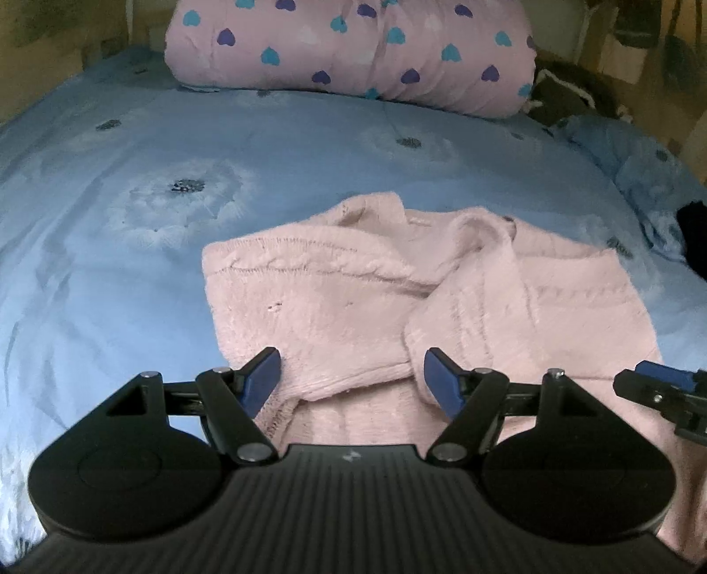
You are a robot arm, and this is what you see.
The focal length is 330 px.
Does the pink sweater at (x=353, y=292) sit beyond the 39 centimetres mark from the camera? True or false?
False.

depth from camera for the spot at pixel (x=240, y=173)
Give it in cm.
Approx. 38 centimetres.

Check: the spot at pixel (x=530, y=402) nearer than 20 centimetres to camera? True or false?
True.

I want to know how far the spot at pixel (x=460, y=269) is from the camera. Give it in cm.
Approx. 22 centimetres.

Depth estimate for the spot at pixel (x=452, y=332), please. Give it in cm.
Approx. 20 centimetres.

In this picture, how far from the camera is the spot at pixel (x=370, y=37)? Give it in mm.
Approx. 549 millimetres.

